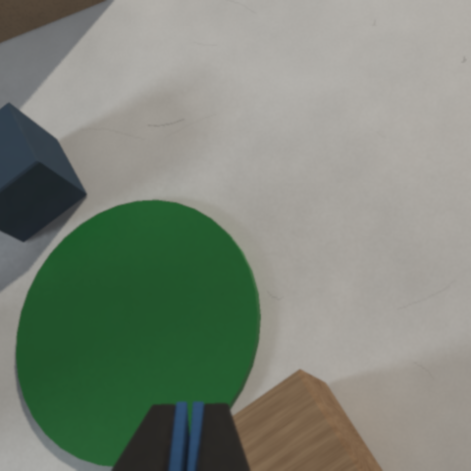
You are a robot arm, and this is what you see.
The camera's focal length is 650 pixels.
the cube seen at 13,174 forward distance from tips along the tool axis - 14.5cm
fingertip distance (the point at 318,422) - 7.4cm
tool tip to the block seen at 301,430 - 7.4cm
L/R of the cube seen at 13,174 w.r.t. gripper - left
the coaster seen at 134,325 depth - 24.5cm
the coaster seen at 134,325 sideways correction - left: 3.2cm
